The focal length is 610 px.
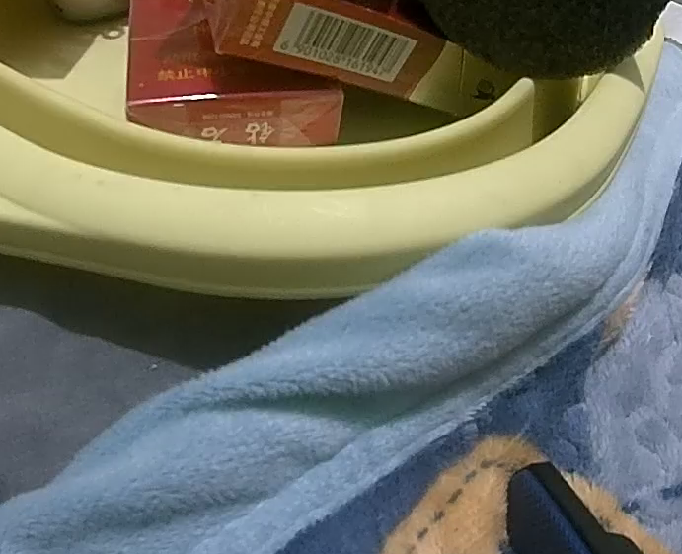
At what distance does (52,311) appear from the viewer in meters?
0.116

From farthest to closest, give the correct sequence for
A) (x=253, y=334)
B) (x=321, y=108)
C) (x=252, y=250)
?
(x=321, y=108) > (x=253, y=334) > (x=252, y=250)

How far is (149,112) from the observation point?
5.11 inches

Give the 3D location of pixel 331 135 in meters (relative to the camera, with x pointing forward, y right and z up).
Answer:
(0.146, -0.002, 0.034)

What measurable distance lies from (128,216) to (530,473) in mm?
80

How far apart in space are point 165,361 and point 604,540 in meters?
0.085

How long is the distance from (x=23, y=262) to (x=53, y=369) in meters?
0.030

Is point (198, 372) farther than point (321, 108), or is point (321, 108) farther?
point (321, 108)

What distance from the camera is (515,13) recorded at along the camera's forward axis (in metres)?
0.119

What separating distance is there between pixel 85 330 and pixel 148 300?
0.014 meters

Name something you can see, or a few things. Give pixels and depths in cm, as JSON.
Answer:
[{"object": "pale yellow oval basin", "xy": [153, 230], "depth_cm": 9.3}]

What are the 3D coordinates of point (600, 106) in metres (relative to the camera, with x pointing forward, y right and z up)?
(0.126, 0.060, 0.038)

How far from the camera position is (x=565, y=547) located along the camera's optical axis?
8.5 centimetres

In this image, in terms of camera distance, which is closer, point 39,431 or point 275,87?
point 39,431

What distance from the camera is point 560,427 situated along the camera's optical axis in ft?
0.372

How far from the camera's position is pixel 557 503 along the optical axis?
0.091m

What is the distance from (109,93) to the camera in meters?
0.162

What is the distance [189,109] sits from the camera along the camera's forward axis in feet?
0.432
